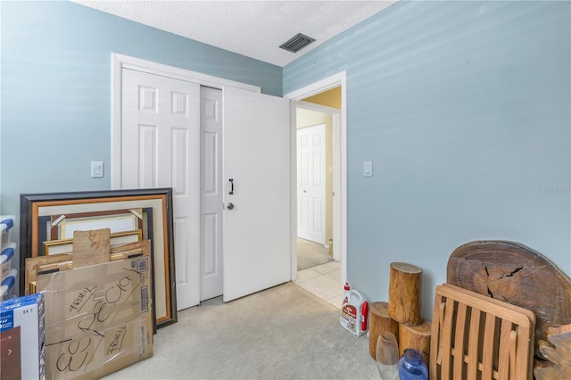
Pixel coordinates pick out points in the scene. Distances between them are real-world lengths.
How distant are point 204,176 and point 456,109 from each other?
207cm

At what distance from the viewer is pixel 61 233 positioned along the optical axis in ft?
5.54

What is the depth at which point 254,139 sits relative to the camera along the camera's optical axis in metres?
2.56

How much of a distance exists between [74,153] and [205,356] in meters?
1.70

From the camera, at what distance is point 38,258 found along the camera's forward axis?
154 cm

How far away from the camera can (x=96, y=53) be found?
1900 millimetres

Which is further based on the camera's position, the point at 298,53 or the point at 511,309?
the point at 298,53

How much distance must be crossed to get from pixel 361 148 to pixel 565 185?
117 centimetres

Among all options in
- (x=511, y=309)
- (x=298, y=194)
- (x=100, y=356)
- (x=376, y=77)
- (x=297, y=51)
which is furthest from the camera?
(x=298, y=194)

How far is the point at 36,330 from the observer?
4.28ft

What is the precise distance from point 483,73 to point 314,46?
1.49 metres

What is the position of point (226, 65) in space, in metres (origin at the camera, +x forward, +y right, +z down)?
(2.50, -0.59, -1.23)

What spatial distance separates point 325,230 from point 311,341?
248cm

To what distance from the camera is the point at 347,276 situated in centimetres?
223

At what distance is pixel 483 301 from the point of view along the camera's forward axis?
127 cm

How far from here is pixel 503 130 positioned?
137 centimetres

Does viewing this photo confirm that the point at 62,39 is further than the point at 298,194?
No

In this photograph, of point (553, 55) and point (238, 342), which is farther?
point (238, 342)

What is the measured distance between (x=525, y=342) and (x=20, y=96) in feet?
10.3

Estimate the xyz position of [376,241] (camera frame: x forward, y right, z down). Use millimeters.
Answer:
(2006, 725, 406)

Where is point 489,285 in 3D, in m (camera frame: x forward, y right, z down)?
(1.34, 1.08, 0.51)

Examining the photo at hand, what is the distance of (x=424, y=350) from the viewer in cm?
151

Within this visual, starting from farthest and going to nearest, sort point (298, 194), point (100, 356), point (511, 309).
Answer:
point (298, 194) > point (100, 356) > point (511, 309)
